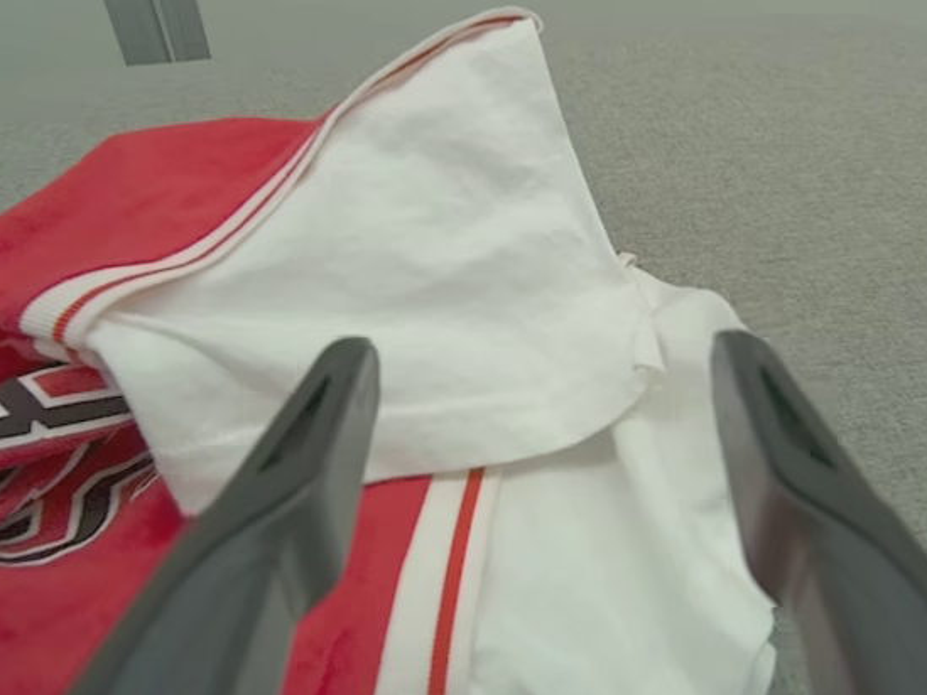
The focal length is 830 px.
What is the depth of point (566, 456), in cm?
21.2
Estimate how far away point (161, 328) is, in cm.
18.2
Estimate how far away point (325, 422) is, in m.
0.092
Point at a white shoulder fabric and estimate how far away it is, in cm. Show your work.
Pixel: (434, 248)
Endpoints: (127, 396), (594, 209)
Size in pixels = √((594 − 127)² + (396 − 209)²) = 503 px
Real size ≈ 12.8 cm
Depth = focal length × real size ÷ size in pixels = 830 × 12.8 ÷ 503 = 21.1 cm
